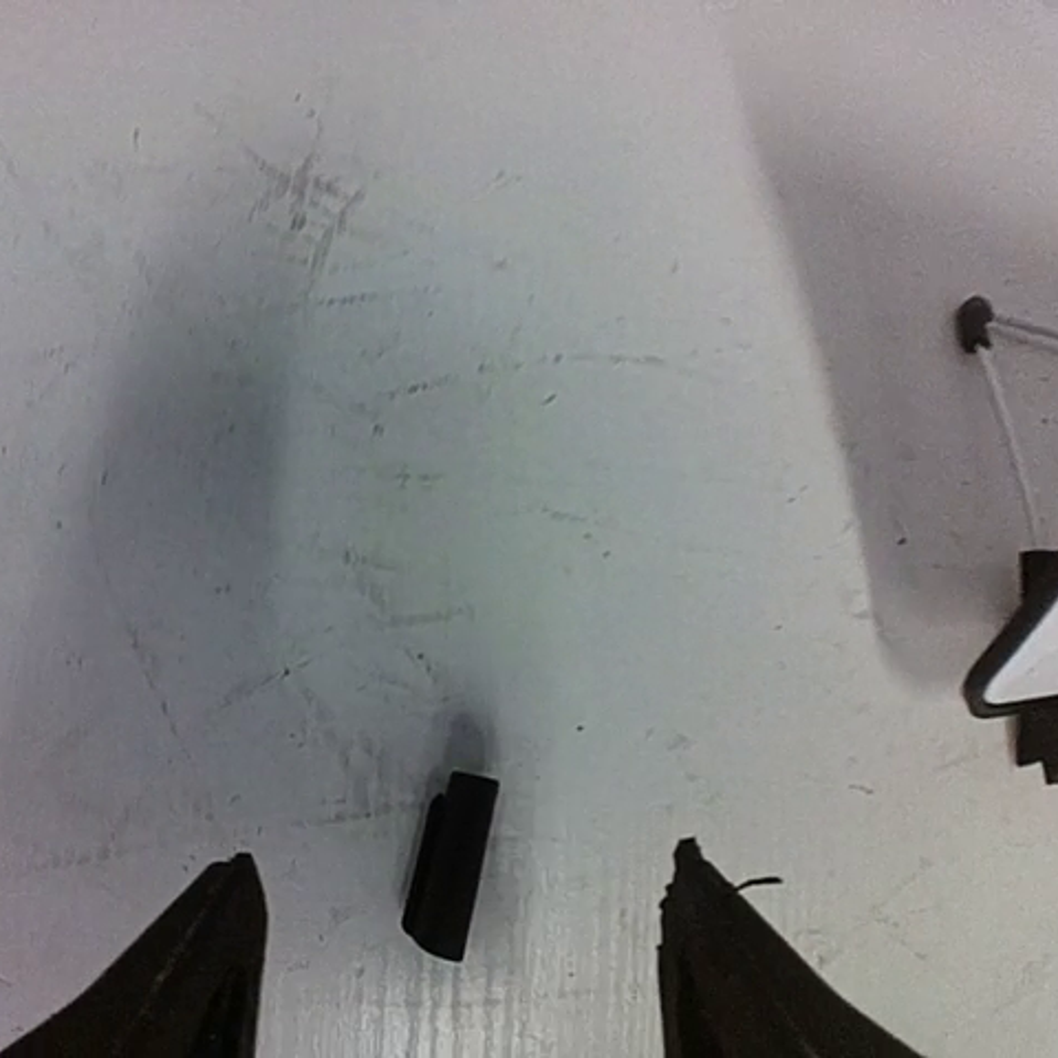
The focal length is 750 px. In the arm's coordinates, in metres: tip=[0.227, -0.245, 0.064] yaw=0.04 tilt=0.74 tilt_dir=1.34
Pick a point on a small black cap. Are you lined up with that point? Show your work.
Small black cap: at (450, 862)
Where the gripper would land if lowered vertically: (400, 825)
Error right in the picture: about 0.011 m
Error up in the picture: about -0.007 m
Picture right, in the arm's axes = (cos(yaw), sin(yaw)) = (cos(0.04), sin(0.04)) = (0.999, 0.040)
Picture up, in the arm's axes = (-sin(yaw), cos(yaw)) = (-0.040, 0.999)
Move = error right * picture right + error up * picture up = 0.011 * (0.999, 0.040) + (-0.007) * (-0.040, 0.999) = (0.011, -0.007) m
Target = tip + move = (0.227, -0.245) + (0.011, -0.007) = (0.238, -0.252) m
Distance to move = sqrt(0.011^2 + (-0.007)^2) = 0.013 m
Lined up (within 0.02 m)? 0.013 < 0.02, so yes
